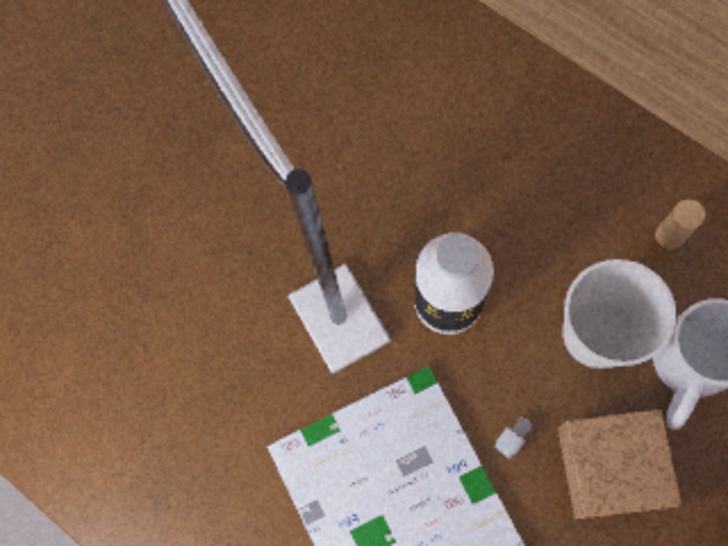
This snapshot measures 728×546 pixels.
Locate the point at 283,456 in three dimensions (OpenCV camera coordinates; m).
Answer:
(-0.068, 0.151, 0.986)

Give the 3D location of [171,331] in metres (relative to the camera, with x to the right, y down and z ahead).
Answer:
(-0.167, 0.051, 1.022)

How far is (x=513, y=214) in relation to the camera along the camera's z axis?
1035 mm

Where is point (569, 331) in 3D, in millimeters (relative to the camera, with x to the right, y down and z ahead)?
(151, 42, 908)

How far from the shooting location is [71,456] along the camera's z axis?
100.2 centimetres

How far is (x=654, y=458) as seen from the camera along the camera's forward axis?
931 millimetres

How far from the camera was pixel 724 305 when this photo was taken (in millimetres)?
940

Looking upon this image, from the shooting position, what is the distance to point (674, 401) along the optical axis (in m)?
0.975

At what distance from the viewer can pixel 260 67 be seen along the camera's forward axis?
42.17 inches

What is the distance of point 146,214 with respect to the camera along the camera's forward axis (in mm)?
1045

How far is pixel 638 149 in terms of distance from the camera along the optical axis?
1.044 metres

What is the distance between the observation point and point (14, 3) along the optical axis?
1093mm
